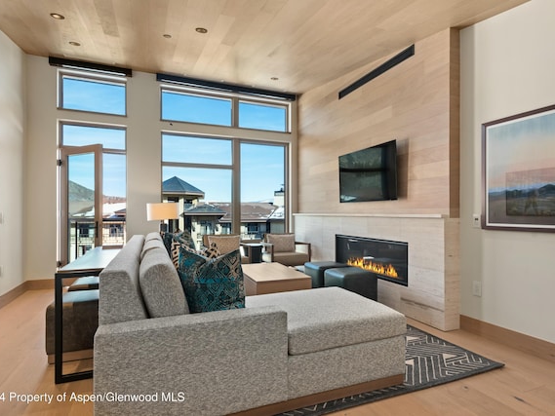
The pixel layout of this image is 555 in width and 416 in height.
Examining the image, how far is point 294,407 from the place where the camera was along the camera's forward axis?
186 centimetres

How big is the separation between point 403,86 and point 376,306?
9.04 ft

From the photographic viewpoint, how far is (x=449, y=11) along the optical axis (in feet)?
9.93

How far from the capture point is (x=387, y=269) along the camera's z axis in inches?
154

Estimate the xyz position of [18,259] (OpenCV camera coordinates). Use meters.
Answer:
(-3.57, 0.71, 4.46)

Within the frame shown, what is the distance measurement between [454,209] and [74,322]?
356 centimetres

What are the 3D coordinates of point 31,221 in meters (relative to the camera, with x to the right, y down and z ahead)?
(-3.63, 0.20, 4.79)

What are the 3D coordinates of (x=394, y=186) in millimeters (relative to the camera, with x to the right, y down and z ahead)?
(1407, -257, 3824)

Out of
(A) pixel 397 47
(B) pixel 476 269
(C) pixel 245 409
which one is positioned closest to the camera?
(C) pixel 245 409

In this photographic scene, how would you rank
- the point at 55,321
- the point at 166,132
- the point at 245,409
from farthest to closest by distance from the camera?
1. the point at 166,132
2. the point at 55,321
3. the point at 245,409

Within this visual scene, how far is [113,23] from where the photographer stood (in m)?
3.65

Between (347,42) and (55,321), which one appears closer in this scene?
(55,321)

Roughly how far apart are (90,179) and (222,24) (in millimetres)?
3190

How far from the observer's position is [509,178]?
9.31 feet

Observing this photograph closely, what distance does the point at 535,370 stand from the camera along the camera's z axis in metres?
2.36

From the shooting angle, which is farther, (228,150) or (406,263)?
(228,150)

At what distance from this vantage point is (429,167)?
346 cm

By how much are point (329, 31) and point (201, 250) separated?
283cm

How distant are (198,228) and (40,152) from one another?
2.63 m

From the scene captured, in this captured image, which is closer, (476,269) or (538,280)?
(538,280)

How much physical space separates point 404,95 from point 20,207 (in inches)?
211

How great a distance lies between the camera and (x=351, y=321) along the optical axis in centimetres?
200

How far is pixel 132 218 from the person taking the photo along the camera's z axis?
5.29 m
